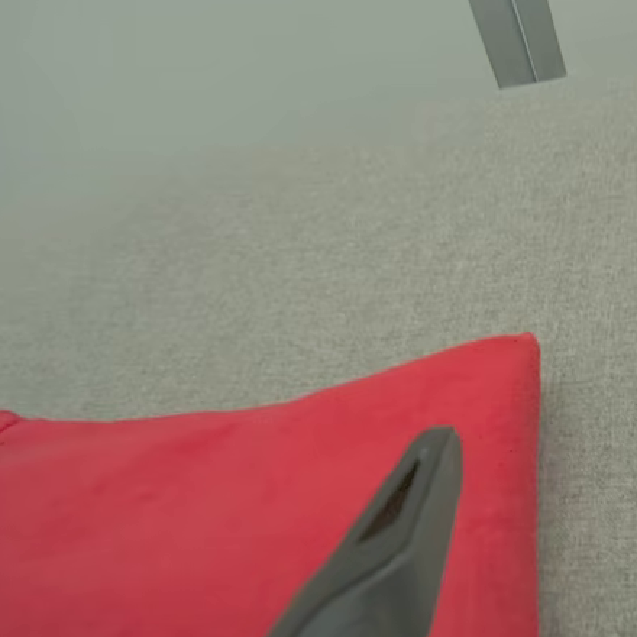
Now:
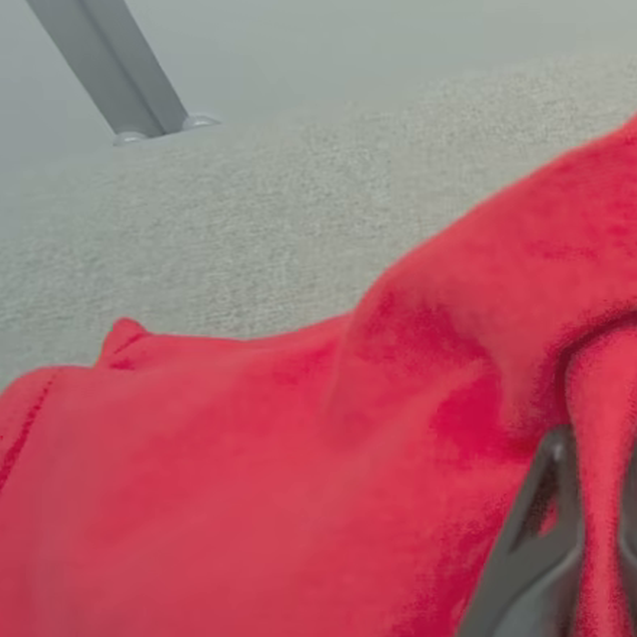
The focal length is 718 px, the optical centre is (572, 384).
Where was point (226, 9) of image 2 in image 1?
out of view
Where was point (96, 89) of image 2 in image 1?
[490, 41]
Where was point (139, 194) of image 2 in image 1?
out of view
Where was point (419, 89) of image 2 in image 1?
out of view
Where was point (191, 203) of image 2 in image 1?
out of view
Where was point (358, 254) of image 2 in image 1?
out of view
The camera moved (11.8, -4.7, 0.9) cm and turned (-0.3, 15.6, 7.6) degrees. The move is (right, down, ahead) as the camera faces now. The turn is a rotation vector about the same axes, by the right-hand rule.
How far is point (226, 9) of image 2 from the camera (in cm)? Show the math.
Same point in image 1: out of view, so can't triangulate
Depth ≈ 59.0 cm
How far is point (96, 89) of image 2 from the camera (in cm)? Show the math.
Same point in image 1: (490, 41)
Lens distortion: too large to triangulate
Depth ≈ 62.3 cm
